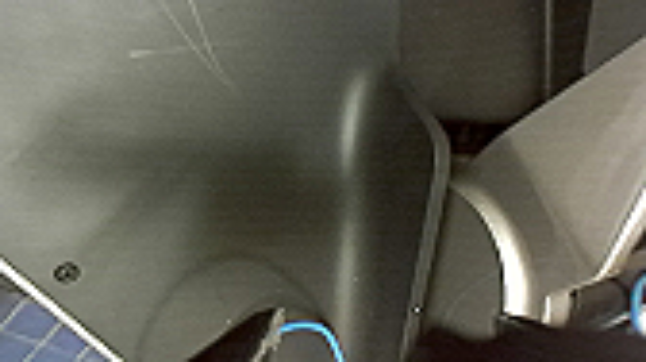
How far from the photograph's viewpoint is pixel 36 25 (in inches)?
5.16

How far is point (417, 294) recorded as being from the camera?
7.85 inches

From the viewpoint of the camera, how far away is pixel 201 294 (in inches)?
7.05

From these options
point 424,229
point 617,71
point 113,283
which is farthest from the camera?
point 424,229

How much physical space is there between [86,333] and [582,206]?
227 millimetres

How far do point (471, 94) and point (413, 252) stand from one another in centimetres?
14.9

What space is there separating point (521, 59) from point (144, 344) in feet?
1.099

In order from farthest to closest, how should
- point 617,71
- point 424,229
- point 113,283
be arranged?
point 424,229
point 113,283
point 617,71

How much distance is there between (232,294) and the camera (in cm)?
18.7

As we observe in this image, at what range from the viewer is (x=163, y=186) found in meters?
0.162

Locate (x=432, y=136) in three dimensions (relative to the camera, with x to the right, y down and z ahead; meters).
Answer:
(0.058, -0.027, 0.175)

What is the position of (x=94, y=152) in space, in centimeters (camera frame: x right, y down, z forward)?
(-9.6, -1.6, 14.7)

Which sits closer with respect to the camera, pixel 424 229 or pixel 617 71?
pixel 617 71

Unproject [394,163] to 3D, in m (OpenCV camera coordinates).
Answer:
(0.042, -0.015, 0.190)

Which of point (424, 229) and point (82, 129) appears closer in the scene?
point (82, 129)

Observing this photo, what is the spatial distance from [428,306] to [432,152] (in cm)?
9.7

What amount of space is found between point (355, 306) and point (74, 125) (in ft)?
0.578

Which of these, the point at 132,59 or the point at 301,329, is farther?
the point at 301,329

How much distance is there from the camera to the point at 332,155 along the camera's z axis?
19.6 cm

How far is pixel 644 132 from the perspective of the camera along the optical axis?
0.429ft

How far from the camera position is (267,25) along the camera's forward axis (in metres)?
0.168

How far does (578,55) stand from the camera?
282 millimetres

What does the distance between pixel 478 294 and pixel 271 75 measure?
0.154 meters
